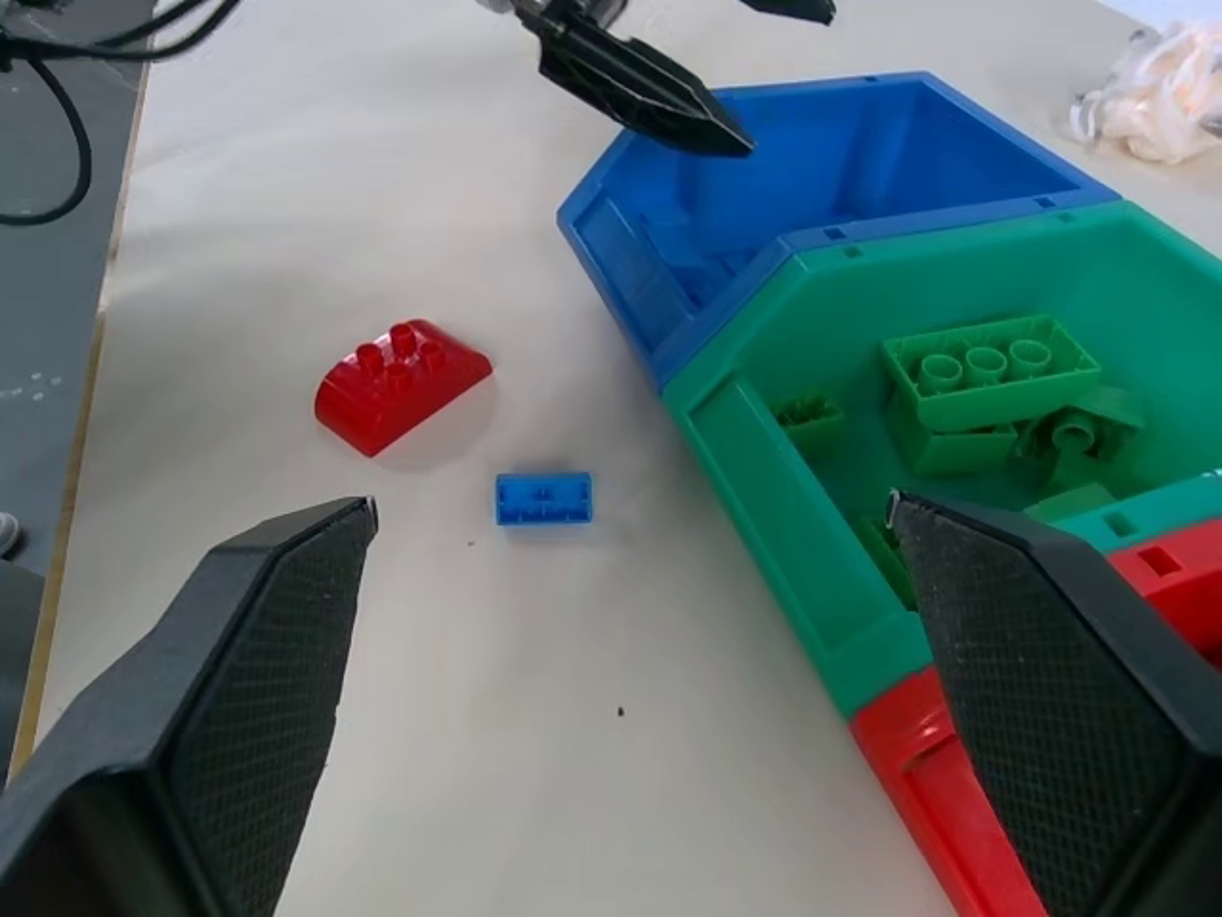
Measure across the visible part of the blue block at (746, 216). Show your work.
True span ~ 17.5 cm
Edge pixels: (595, 280), (991, 114)
Apparent span = sqrt((991 - 595)**2 + (280 - 114)**2) = 429 px
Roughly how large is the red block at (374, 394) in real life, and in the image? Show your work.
True span ~ 5.6 cm
Edge pixels: (328, 427), (454, 340)
Apparent span = sqrt((454 - 328)**2 + (427 - 340)**2) = 153 px
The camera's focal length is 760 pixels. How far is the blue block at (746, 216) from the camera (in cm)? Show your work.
Depth = focal length * true span / apparent span = 760 * 17.5 / 429 = 31.0 cm
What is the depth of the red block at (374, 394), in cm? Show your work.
Depth = focal length * true span / apparent span = 760 * 5.6 / 153 = 27.8 cm
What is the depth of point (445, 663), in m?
0.216
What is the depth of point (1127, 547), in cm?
16.2
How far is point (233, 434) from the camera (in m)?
0.270
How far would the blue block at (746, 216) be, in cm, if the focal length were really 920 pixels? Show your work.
Depth = focal length * true span / apparent span = 920 * 17.5 / 429 = 37.5 cm
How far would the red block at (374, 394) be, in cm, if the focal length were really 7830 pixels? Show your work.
Depth = focal length * true span / apparent span = 7830 * 5.6 / 153 = 286.6 cm
